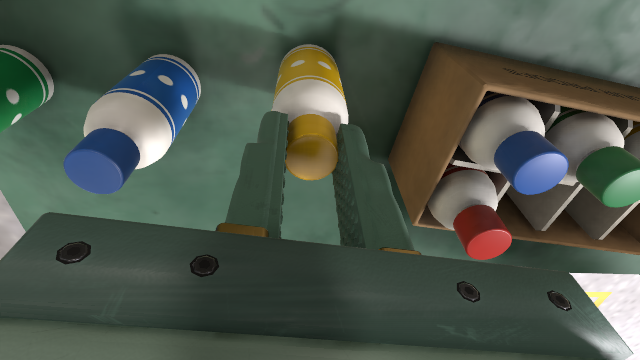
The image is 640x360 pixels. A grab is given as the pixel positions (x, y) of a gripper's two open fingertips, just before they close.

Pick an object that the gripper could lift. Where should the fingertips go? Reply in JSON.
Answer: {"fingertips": [[58, 61], [185, 188]]}

